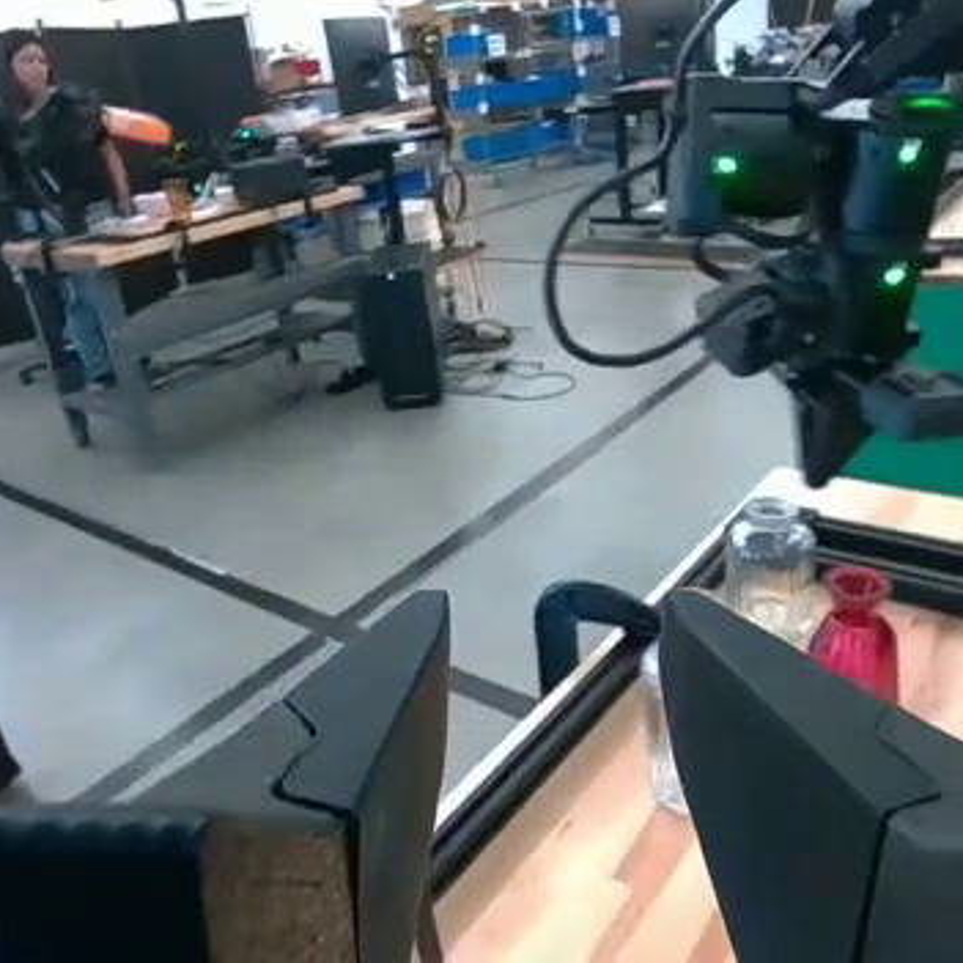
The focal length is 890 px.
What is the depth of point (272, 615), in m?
2.404
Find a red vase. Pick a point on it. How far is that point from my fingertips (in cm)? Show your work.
Where the fingertips would meet: pixel (567, 632), depth ≈ 11.0 cm
Red vase: pixel (854, 648), depth ≈ 52.0 cm
Ahead = object depth - fingertip depth = 52.0 - 11.0 = 41.0 cm
Right of the fingertips ≈ 20.7 cm
Down from the fingertips ≈ 8.2 cm
Distance = √(ahead² + right² + down²) = √(41.0² + 20.7² + 8.2²) = 46.7 cm
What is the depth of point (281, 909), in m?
0.042
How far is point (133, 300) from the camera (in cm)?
349.8
